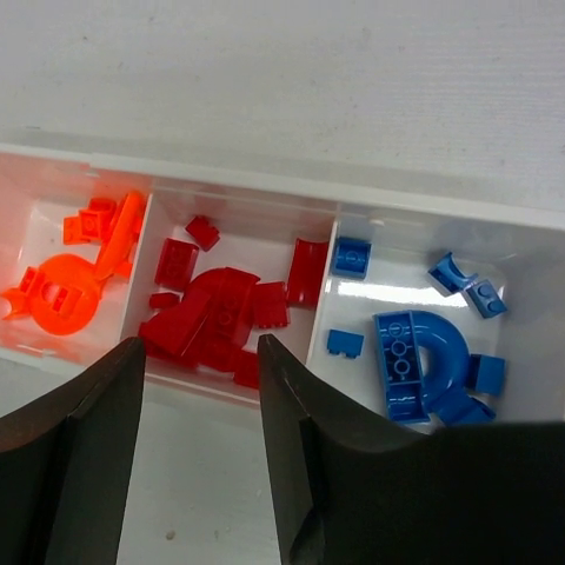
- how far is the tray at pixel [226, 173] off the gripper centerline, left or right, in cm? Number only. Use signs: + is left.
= -1.0
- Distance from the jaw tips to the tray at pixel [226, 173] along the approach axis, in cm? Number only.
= 7.7
